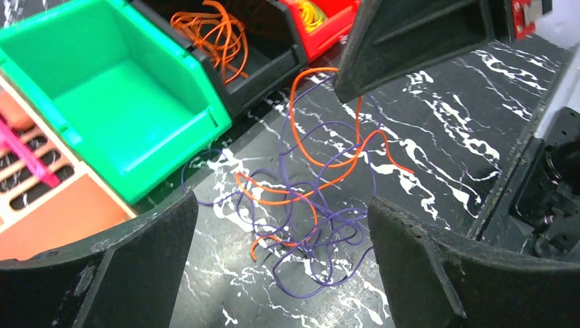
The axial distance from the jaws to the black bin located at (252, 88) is 17.5 centimetres.
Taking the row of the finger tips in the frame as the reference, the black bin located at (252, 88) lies above it.
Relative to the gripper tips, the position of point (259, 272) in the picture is lower.
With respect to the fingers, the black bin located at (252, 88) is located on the left.
